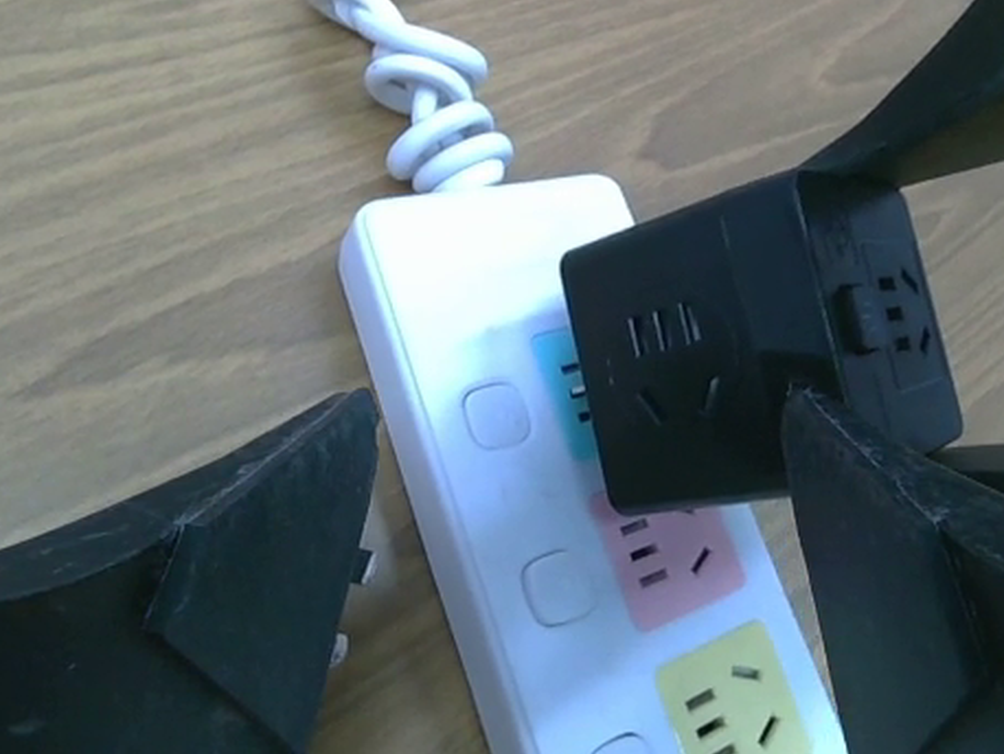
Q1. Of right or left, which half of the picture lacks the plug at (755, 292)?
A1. Left.

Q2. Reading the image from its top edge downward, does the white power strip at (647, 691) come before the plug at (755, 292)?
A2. No.

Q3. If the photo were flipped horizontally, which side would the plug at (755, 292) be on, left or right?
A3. Left.

